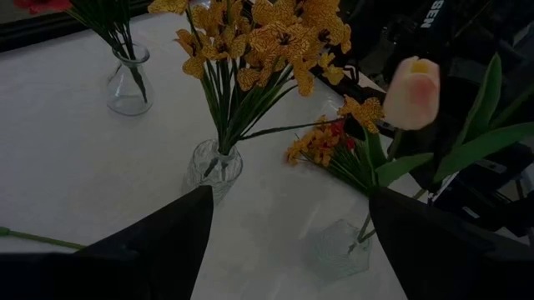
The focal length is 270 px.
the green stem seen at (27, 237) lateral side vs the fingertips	left
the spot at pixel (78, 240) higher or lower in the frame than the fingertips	lower
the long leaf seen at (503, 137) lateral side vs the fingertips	right
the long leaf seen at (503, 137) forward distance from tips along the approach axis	9.2 cm
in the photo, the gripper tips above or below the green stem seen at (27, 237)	above
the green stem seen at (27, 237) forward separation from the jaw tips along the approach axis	13.6 cm
